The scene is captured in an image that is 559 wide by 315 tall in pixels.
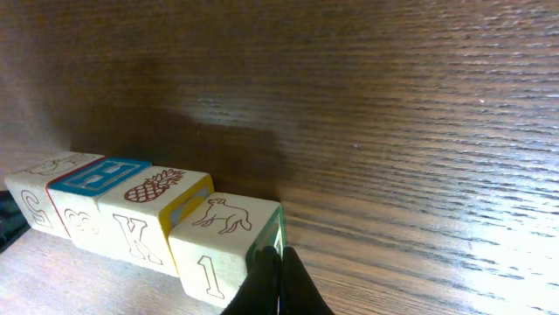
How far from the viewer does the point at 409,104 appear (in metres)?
0.08

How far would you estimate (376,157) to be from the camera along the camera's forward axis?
0.288 feet

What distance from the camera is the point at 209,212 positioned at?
4.15 inches

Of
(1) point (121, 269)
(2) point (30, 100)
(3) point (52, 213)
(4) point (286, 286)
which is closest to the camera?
(4) point (286, 286)

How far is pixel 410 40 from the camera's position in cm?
7.2

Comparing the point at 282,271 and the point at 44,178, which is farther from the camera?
the point at 44,178

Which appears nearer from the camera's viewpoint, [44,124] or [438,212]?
[438,212]

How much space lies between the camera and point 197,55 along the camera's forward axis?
9.8 cm

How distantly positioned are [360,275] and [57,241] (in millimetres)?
220

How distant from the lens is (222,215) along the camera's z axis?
0.336ft

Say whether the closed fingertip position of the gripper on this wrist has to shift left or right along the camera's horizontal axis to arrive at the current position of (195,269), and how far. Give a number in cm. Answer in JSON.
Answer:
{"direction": "left", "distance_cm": 2.8}

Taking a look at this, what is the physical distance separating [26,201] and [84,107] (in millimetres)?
50

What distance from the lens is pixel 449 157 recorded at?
7.9cm

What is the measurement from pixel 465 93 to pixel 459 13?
19 mm

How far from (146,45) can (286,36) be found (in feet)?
0.18

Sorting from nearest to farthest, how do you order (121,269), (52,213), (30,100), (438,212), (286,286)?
(286,286)
(438,212)
(52,213)
(30,100)
(121,269)

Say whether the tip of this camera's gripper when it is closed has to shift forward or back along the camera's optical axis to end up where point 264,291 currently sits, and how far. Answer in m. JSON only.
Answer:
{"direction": "back", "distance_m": 0.031}

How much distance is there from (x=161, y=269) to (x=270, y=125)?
67 millimetres

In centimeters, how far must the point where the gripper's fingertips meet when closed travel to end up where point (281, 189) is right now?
2.6

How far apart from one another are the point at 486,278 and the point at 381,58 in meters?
0.08

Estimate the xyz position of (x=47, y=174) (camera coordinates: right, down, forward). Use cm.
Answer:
(-10.3, 0.8, 12.6)

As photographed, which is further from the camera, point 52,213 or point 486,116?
point 52,213

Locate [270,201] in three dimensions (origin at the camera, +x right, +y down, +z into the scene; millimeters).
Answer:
(-3, 17, 108)

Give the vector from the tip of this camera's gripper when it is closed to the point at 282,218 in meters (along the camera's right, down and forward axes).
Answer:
(0.002, -0.011, 0.016)

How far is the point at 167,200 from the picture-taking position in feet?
0.33

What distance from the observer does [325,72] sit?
0.273 feet

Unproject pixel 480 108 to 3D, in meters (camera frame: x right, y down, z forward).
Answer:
(0.052, -0.012, 0.072)
